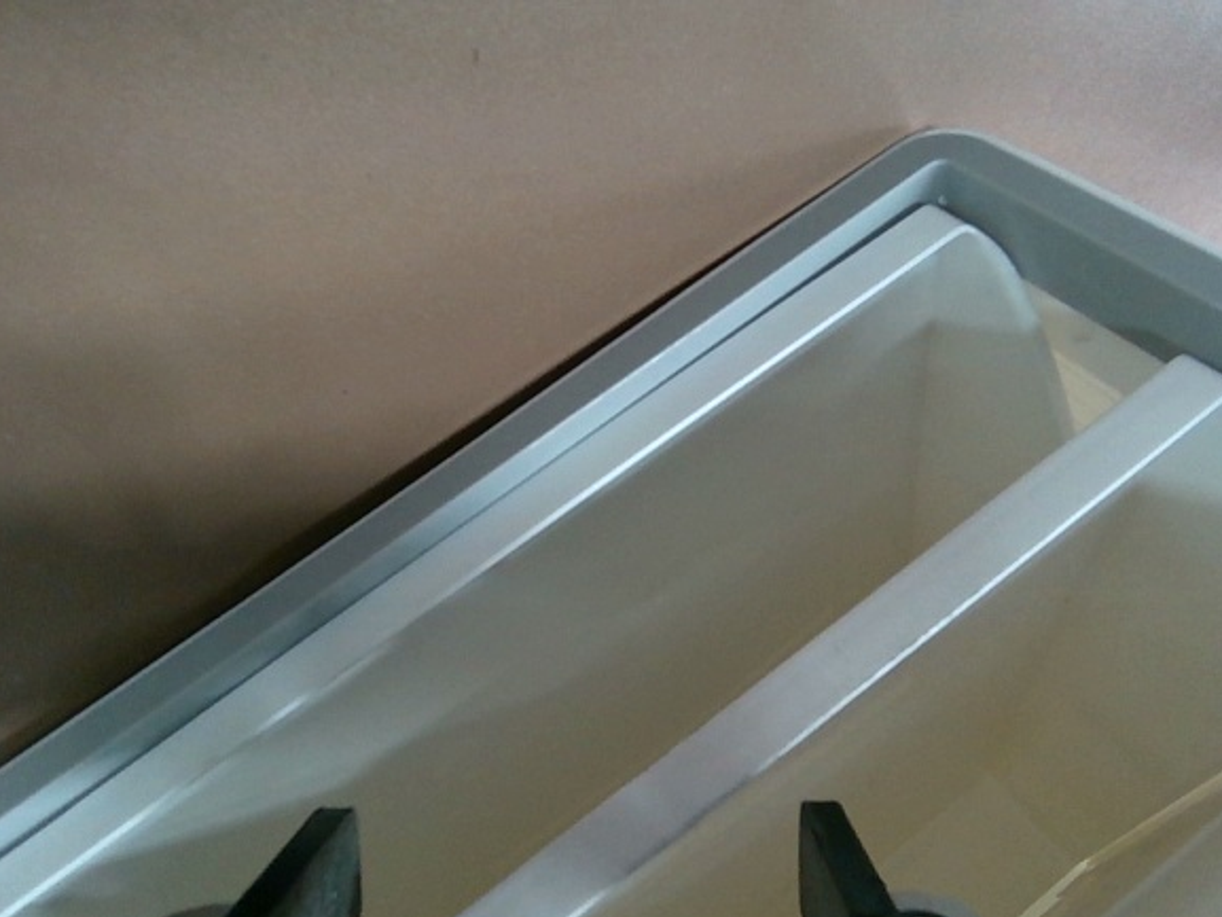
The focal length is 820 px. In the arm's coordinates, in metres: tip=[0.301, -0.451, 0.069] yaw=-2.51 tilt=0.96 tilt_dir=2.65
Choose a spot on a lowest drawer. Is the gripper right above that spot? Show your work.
Lowest drawer: pixel (647, 551)
Going straight down, the gripper lands at: (482, 661)
Error right in the image ≈ 0.045 m
Error up in the image ≈ 0.009 m
Image right, in the arm's axes = (cos(yaw), sin(yaw)) = (cos(-2.51), sin(-2.51)) = (-0.807, -0.590)
Image up, in the arm's axes = (-sin(yaw), cos(yaw)) = (0.590, -0.807)
Move = error right × image right + error up × image up = 0.045 × (-0.807, -0.590) + 0.009 × (0.590, -0.807) = (-0.031, -0.034) m
New position = tip + move = (0.301, -0.451) + (-0.031, -0.034) = (0.270, -0.485) m
Distance to move = √((-0.031)² + (-0.034)²) = 0.046 m
Lined up (within 0.02 m)? 0.046 ≥ 0.02, so no
